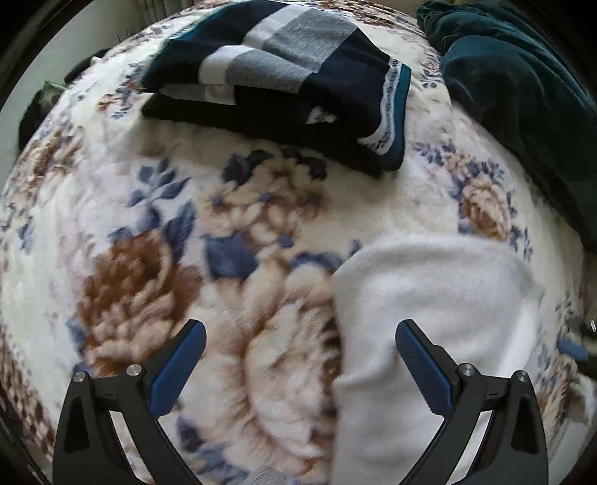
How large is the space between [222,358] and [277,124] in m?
0.225

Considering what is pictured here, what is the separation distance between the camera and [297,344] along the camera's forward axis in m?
0.180

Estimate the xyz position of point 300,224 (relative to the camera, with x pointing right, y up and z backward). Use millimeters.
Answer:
(2, 29, -208)

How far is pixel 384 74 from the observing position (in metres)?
0.200

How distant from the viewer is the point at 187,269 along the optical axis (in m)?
0.183

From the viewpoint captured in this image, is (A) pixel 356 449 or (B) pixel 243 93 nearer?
(A) pixel 356 449

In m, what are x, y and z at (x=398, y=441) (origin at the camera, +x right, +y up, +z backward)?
(0.068, -0.127, -0.107)

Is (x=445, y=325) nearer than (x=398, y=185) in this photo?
Yes

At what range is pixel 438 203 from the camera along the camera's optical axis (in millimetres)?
232

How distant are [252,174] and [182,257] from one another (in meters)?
0.104

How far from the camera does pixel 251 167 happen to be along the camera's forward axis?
217 mm

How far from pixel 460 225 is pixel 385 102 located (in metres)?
0.168

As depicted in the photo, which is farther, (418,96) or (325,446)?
(418,96)

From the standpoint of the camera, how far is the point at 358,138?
18.7 cm

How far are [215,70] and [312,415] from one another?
319mm

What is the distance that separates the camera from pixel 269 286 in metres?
0.190

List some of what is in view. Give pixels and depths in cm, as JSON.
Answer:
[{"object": "floral blanket", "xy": [149, 231], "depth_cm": 18.6}, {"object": "white knitted garment", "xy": [429, 299], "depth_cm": 13.5}]

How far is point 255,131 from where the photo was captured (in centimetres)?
21.9
